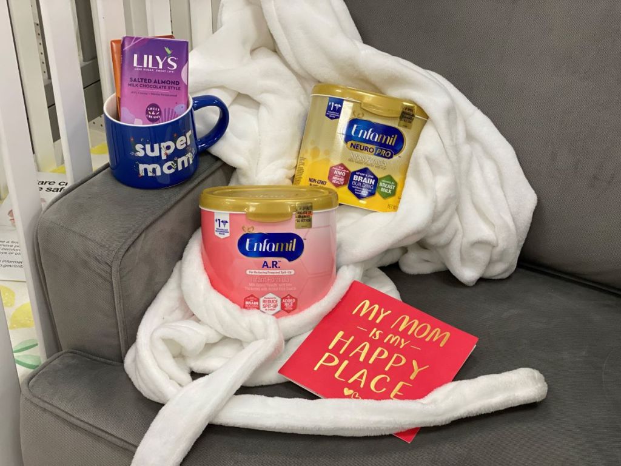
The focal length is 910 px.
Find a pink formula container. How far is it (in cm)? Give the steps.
Position in the image: (270, 245)
Endpoints: (202, 222), (335, 267)
Span in the image = √((335 - 202)² + (267 - 222)²) = 140 px
True span ≈ 15.3 cm
Depth = focal length · true span / span in the image = 910 · 15.3 / 140 = 99.5 cm
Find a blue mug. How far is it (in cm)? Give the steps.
Position in the image: (159, 145)
Endpoints: (110, 159), (228, 124)
Span in the image = √((228 - 110)² + (159 - 124)²) = 123 px
True span ≈ 13.6 cm
Depth = focal length · true span / span in the image = 910 · 13.6 / 123 = 100.6 cm
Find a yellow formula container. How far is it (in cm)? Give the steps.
Position in the image: (359, 145)
Endpoints: (315, 86), (399, 199)
Span in the image = √((399 - 315)² + (199 - 86)²) = 141 px
True span ≈ 16.9 cm
Depth = focal length · true span / span in the image = 910 · 16.9 / 141 = 109.1 cm
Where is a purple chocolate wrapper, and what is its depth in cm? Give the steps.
Position in the image: (153, 79)
Endpoints: (148, 124), (157, 37)
Span in the image = √((157 - 148)² + (124 - 37)²) = 87 px
True span ≈ 9.4 cm
Depth = focal length · true span / span in the image = 910 · 9.4 / 87 = 98.3 cm
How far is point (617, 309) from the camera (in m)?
1.109
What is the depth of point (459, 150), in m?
1.101
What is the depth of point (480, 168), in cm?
112.8
